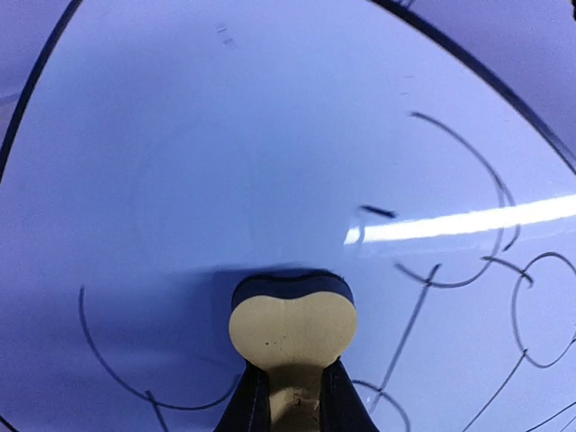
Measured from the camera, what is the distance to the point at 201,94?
87 millimetres

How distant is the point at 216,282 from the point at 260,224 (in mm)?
23

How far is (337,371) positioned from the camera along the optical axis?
76mm

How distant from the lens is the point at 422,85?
9.0cm

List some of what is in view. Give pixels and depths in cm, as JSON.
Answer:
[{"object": "board", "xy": [270, 135], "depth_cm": 8.9}, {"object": "eraser", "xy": [292, 324], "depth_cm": 7.9}]

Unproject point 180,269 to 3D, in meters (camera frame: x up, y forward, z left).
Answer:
(-0.017, 0.095, 0.034)

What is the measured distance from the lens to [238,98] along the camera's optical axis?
87 mm

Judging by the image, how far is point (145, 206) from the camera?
8.9 centimetres

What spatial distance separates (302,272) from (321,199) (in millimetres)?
22

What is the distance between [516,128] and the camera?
0.300 ft

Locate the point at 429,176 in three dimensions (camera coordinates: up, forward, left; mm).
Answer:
(13, 94, -45)

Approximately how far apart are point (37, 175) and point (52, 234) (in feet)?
0.07

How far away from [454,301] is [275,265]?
63 mm

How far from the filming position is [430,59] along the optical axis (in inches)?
3.49

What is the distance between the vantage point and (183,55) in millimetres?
87
